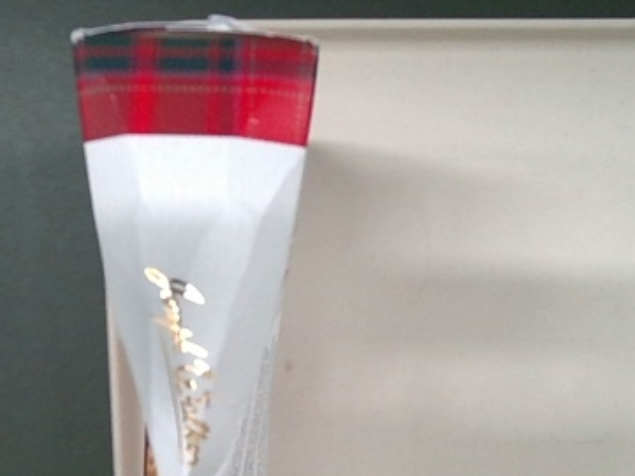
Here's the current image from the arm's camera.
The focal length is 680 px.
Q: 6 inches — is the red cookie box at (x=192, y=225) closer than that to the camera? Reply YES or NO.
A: YES
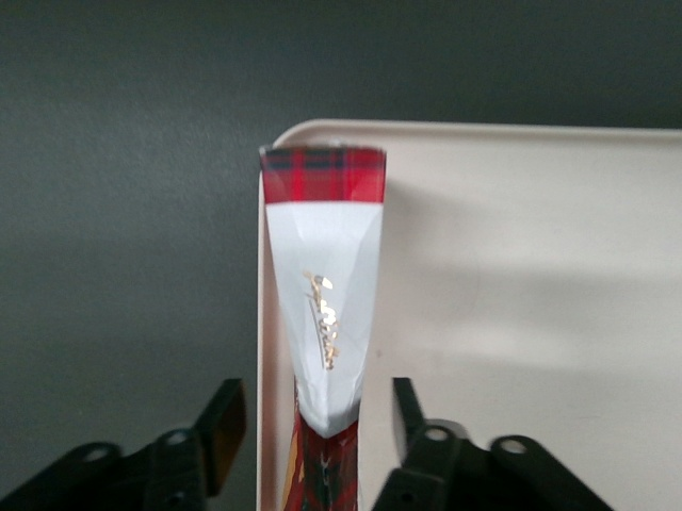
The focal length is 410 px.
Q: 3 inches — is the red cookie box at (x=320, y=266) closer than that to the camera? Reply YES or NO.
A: NO
